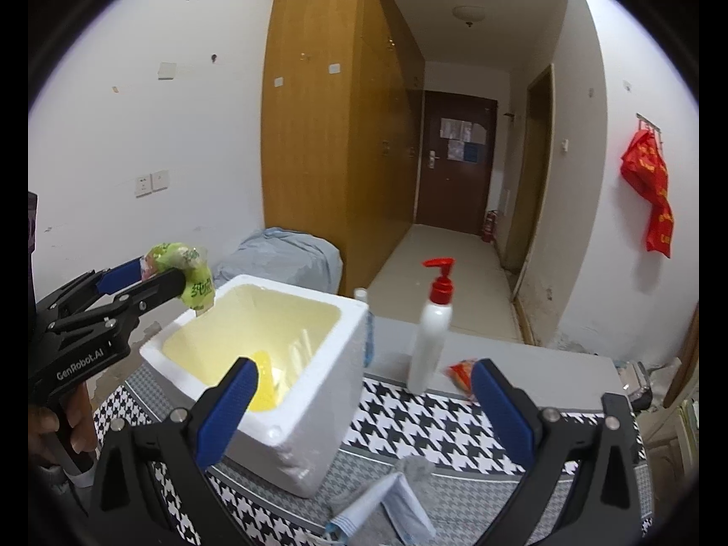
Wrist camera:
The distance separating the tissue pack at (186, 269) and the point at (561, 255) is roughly 163.6 cm.
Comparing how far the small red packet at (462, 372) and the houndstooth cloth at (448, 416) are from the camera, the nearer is the houndstooth cloth.
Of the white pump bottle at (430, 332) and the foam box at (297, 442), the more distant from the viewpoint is the white pump bottle.
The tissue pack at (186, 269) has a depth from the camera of 13.8 cm.
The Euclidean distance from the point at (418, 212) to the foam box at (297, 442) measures 382.2 cm.
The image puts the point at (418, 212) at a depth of 366.5 cm.
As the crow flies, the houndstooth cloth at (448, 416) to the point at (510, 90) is 393.7 cm.
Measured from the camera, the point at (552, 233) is 131.5 cm away.
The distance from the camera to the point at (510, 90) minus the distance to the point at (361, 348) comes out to 201.3 cm.
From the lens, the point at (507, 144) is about 265.8 cm away.
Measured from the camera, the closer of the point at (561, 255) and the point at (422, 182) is the point at (561, 255).
